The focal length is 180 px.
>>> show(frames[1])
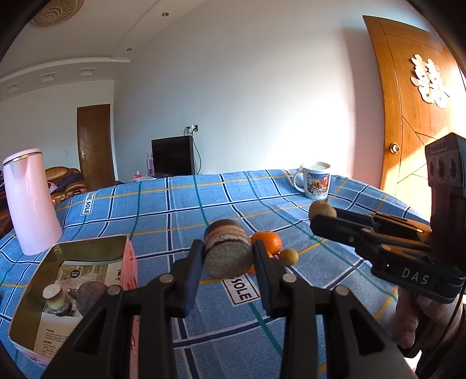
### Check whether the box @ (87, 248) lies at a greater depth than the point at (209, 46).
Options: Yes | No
No

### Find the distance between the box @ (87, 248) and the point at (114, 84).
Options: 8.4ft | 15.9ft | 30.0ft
15.9ft

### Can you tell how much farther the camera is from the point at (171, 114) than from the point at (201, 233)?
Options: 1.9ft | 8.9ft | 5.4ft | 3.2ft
5.4ft

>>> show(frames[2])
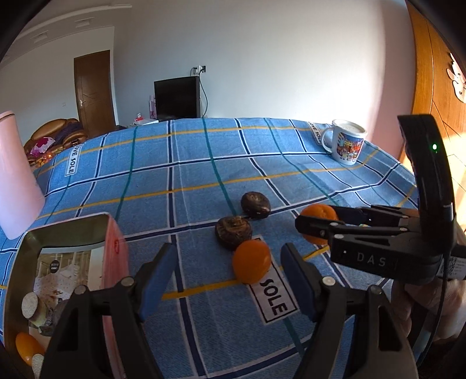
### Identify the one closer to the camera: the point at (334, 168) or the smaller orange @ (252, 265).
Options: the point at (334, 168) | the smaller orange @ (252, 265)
the smaller orange @ (252, 265)

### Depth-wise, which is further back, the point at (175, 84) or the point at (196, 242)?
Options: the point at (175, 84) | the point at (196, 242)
the point at (175, 84)

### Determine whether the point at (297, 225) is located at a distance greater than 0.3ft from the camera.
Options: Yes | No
Yes

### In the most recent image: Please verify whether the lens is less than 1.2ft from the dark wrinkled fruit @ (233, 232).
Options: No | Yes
Yes

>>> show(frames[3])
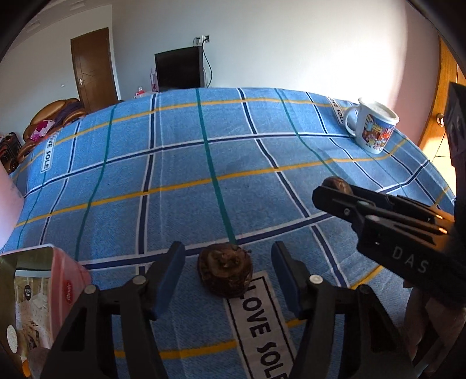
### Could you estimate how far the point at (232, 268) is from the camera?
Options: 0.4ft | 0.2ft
0.4ft

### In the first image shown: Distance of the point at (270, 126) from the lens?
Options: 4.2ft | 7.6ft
4.2ft

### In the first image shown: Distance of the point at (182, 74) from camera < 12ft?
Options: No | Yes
Yes

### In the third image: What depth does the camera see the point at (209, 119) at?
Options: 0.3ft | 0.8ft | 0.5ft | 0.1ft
0.8ft

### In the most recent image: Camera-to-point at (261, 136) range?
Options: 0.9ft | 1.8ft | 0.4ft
0.9ft

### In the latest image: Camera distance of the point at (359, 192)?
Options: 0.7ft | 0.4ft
0.4ft

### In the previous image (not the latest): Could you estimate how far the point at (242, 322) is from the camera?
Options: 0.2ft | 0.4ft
0.4ft

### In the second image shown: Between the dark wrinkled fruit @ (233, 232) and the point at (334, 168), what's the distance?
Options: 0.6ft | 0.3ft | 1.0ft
1.0ft

